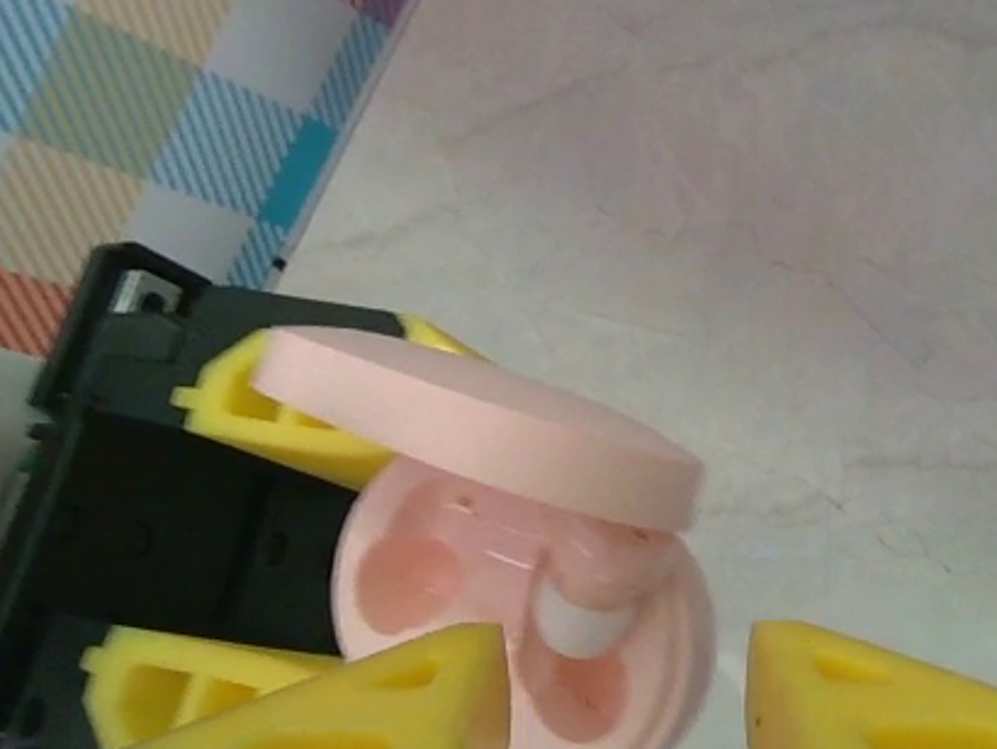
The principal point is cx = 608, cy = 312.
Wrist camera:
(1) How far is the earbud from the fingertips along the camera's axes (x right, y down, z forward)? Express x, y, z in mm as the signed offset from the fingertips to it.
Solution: (-4, 0, 19)
